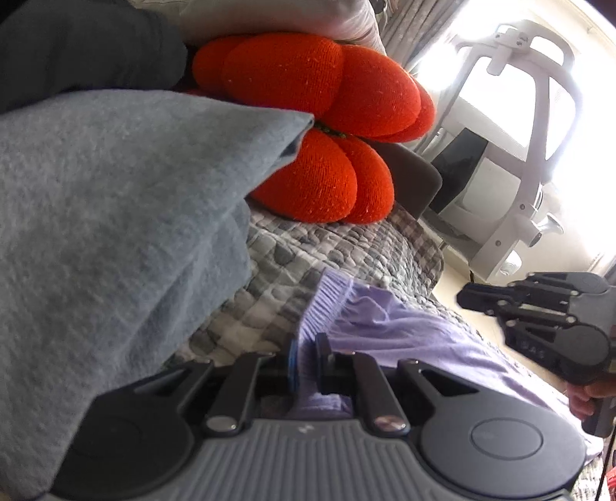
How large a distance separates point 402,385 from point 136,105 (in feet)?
0.40

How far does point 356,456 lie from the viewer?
0.163 feet

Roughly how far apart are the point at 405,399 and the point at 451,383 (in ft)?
0.05

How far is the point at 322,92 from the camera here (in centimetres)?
25.8

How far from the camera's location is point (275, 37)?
237mm

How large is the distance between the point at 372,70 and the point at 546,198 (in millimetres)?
709

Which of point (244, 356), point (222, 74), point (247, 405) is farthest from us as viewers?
point (222, 74)

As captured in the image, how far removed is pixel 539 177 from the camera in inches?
20.53

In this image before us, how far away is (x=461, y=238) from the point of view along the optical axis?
2.264 ft

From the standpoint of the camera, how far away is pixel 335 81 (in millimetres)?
252

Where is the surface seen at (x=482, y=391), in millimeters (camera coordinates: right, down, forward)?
(51, 35, 67)

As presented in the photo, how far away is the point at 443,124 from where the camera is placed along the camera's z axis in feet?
2.35

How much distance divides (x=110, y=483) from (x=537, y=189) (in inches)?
33.35

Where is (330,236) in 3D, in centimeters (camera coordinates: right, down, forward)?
(2.9, -4.2, 32.9)

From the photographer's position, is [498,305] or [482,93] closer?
[498,305]

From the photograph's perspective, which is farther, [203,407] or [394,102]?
[394,102]

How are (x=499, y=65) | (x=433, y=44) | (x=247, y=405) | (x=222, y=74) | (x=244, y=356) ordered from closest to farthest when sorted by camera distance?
(x=247, y=405) < (x=244, y=356) < (x=222, y=74) < (x=499, y=65) < (x=433, y=44)

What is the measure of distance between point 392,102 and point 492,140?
0.54 meters

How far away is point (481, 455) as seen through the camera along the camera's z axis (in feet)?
0.15

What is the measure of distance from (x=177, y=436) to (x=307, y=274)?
6.98 inches

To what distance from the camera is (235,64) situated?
0.25 meters

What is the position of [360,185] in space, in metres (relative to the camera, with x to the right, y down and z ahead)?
(0.068, -0.107, 0.342)

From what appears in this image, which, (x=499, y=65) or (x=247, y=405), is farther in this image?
(x=499, y=65)
